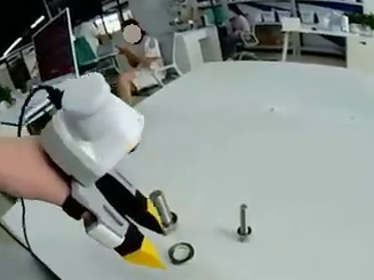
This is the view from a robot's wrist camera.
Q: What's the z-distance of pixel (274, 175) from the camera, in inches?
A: Roughly 15.8 inches from the viewpoint.
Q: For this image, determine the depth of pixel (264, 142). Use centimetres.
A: Depth: 49.9 centimetres.
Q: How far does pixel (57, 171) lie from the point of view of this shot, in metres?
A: Pixel (57, 171) sits about 0.187 metres away.
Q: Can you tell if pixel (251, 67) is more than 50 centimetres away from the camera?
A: yes
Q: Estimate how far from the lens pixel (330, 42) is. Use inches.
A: The depth is 165.6 inches.
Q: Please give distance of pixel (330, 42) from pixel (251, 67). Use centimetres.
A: roughly 456.6 centimetres
